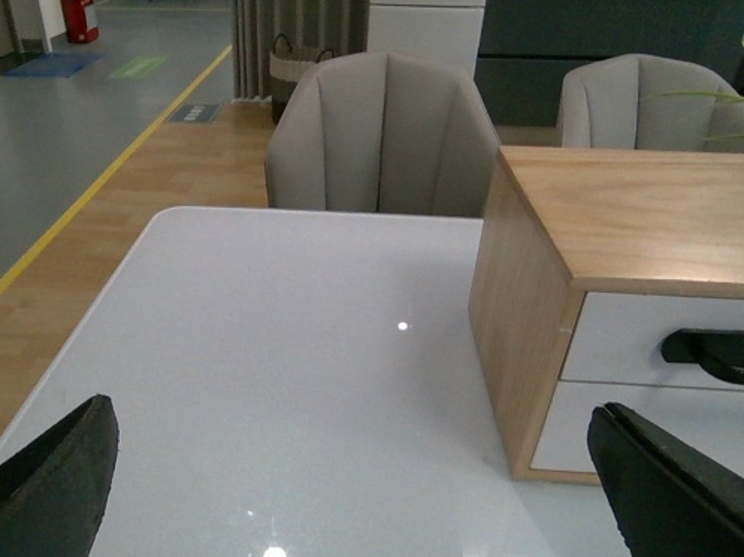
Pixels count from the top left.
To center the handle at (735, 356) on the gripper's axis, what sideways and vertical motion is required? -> 28.4 cm right, 16.2 cm down
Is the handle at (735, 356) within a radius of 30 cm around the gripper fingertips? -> Nope
